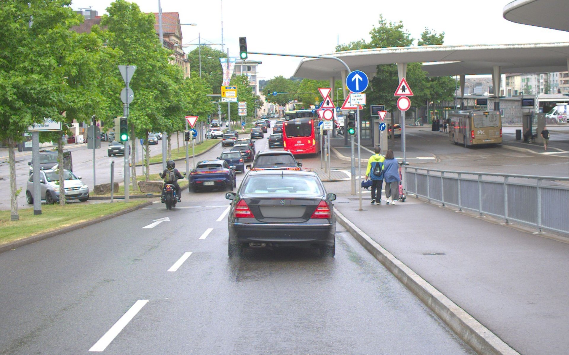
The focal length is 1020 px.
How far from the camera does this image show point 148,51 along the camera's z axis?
43717mm

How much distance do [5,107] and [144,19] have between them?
19918 millimetres

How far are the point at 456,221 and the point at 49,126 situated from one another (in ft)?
45.0

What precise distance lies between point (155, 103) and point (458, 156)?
3413 centimetres

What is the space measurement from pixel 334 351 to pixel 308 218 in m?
6.34

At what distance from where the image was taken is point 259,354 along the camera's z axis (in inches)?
317

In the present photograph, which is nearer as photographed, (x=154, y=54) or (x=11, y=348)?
(x=11, y=348)

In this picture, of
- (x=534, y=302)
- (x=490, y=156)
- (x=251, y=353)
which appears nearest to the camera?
(x=251, y=353)

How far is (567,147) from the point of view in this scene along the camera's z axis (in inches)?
3001

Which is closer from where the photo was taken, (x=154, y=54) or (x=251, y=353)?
(x=251, y=353)

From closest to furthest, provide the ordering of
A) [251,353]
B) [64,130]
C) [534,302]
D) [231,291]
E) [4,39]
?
[251,353], [534,302], [231,291], [4,39], [64,130]

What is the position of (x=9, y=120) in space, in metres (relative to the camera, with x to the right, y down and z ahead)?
(-6.74, -1.30, 25.02)

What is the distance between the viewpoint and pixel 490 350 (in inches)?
310

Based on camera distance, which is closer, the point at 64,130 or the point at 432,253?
the point at 432,253

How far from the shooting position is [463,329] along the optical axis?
8.85 m

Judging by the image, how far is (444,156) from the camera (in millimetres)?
73359

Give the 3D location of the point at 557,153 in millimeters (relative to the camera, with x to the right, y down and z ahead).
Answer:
(19240, -1397, 71044)

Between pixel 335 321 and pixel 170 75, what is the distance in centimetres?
3571

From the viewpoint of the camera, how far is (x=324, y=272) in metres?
14.0

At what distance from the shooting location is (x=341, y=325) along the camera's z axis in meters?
9.43

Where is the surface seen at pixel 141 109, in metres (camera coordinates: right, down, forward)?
(-6.11, -2.77, 44.04)

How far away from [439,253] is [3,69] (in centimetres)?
1422

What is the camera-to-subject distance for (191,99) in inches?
2081
